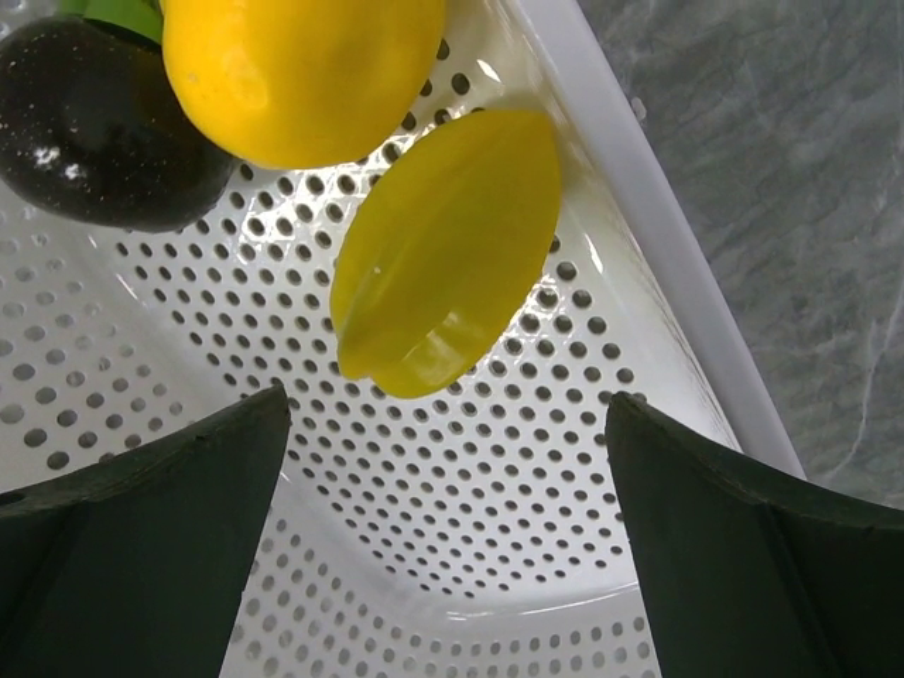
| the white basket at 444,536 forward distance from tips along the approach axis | 0.017 meters. |
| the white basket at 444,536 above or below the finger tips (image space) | Below. |
